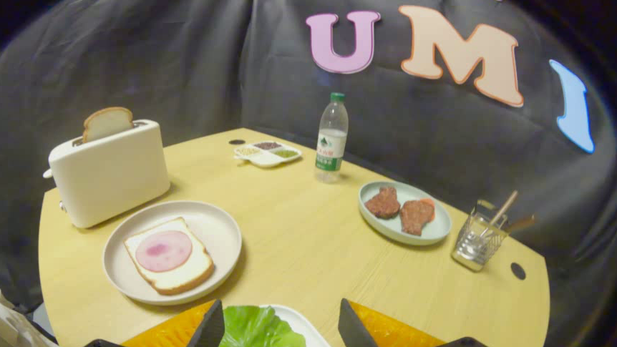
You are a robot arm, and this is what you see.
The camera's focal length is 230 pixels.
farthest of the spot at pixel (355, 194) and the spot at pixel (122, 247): spot at pixel (355, 194)
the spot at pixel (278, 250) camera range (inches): 13
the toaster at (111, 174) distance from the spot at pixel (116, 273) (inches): 8
